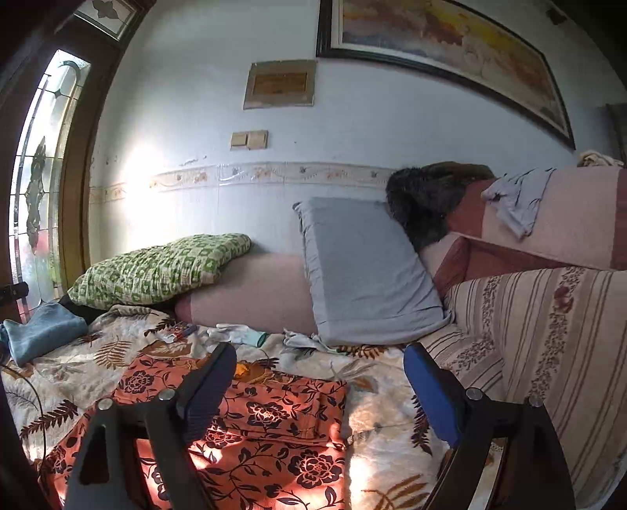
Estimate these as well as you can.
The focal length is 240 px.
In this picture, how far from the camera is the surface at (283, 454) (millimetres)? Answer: Estimated at 298mm.
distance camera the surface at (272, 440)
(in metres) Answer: Approximately 0.324m.
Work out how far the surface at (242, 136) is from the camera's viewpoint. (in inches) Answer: Estimated at 35.9in.
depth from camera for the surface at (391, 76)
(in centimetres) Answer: 82.2cm from the camera.
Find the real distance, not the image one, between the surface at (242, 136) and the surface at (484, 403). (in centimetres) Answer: Close to 115.2cm.
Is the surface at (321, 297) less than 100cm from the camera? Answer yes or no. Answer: yes
